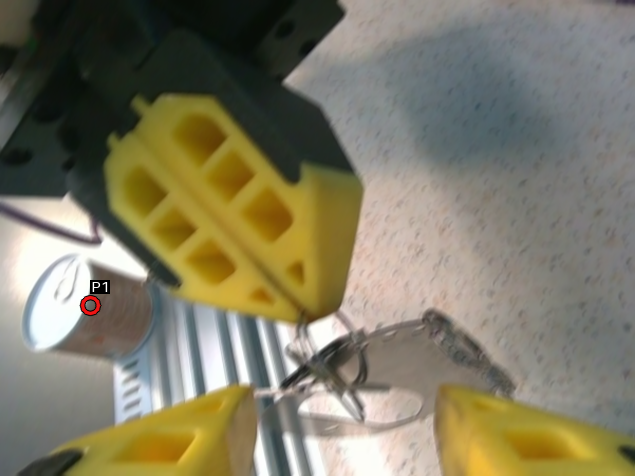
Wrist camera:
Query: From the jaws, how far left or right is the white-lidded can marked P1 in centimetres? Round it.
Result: Left: 18 centimeters.
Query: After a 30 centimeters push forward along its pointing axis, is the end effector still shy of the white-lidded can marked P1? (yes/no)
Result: No.
